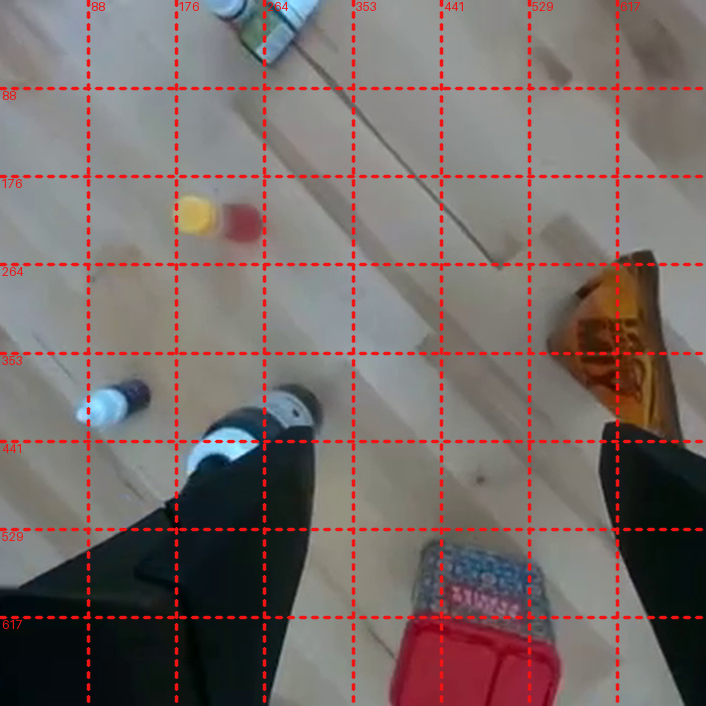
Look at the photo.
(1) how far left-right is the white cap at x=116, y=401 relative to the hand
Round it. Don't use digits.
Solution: Left six inches.
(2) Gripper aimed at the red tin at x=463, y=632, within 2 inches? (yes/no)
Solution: No.
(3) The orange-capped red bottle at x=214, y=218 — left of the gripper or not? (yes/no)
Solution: Yes.
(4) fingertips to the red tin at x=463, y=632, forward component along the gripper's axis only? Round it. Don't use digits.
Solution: Four inches.
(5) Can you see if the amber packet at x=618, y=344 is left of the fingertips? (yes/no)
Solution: No.
